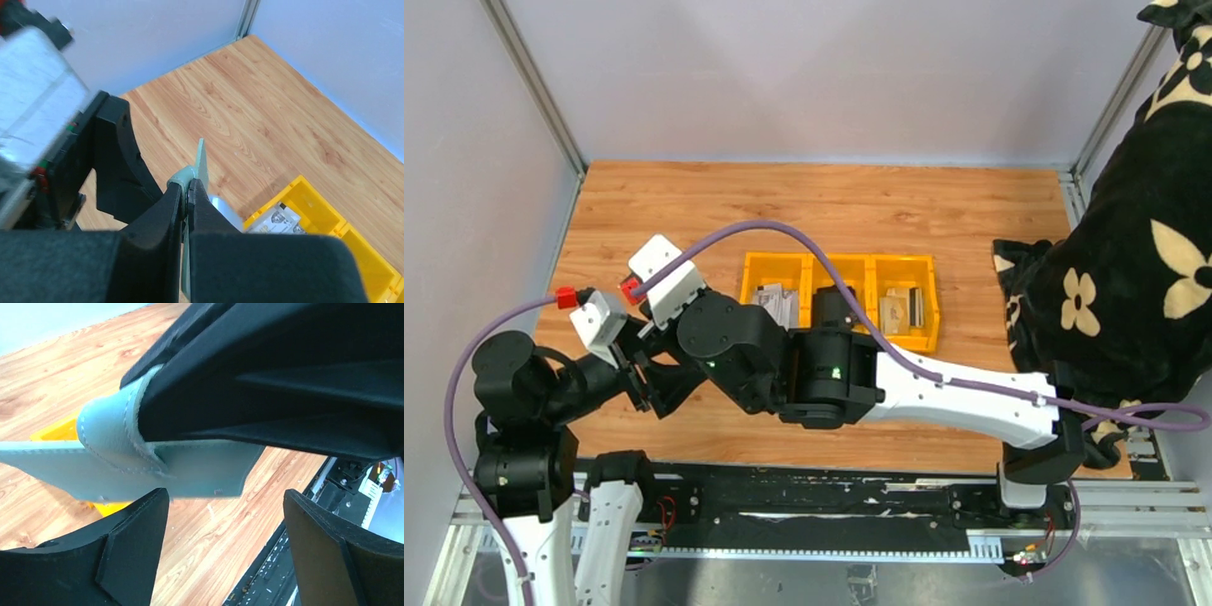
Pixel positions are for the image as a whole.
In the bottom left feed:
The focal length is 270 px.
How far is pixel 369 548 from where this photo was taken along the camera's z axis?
0.064 meters

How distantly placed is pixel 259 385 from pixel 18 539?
0.489 m

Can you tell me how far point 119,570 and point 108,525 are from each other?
15 mm

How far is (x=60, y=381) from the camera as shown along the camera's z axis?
0.630 meters

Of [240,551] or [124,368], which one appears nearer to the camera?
[240,551]

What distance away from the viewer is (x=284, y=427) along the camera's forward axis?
3.00 inches

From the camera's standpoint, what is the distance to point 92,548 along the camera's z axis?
7.0 centimetres

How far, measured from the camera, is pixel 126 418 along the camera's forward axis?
0.070m

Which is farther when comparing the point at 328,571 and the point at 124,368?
the point at 124,368

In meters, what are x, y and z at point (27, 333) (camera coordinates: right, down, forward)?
(-0.411, -0.287, 0.675)

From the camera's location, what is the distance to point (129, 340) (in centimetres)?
74.8

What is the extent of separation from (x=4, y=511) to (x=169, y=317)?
2.243 ft

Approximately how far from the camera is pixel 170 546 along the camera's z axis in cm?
44.9

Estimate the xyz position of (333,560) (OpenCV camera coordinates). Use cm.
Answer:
(3.7, 3.0, 7.4)

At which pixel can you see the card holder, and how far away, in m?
[122,464], 0.088 m

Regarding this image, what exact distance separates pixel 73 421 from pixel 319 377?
49.5cm

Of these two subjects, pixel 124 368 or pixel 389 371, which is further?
pixel 124 368

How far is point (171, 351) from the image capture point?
64 millimetres
